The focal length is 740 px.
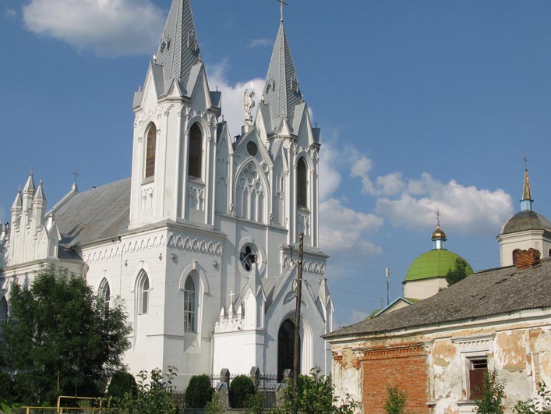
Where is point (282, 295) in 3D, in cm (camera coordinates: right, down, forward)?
(40, 501, 4191)

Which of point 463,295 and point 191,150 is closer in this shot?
point 463,295

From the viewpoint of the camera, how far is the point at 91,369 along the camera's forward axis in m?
32.0

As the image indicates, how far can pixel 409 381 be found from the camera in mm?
21907

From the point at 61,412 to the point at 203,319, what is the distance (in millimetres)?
15135

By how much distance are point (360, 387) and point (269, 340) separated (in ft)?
55.3

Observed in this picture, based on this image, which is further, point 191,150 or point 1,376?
point 191,150

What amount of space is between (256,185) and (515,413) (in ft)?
96.0

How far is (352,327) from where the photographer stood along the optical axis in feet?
79.8

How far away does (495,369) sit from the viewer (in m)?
18.7

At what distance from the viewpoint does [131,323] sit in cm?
3992

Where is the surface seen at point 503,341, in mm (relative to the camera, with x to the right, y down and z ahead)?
(6070, 3563, 19517)

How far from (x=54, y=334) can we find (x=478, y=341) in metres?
18.6

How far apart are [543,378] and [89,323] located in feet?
66.3

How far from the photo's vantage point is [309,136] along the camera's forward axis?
49696mm

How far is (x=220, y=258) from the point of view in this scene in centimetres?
4161

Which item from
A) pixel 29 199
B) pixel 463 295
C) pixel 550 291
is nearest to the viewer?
pixel 550 291

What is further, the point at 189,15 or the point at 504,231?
the point at 504,231

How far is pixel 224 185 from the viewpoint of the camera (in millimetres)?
43600

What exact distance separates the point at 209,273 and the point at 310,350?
7.69 m

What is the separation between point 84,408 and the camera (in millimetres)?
26059

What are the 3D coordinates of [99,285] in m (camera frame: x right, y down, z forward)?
(-10.45, 4.67, 43.80)

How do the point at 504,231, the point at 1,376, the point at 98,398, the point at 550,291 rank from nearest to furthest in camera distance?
the point at 550,291, the point at 98,398, the point at 1,376, the point at 504,231
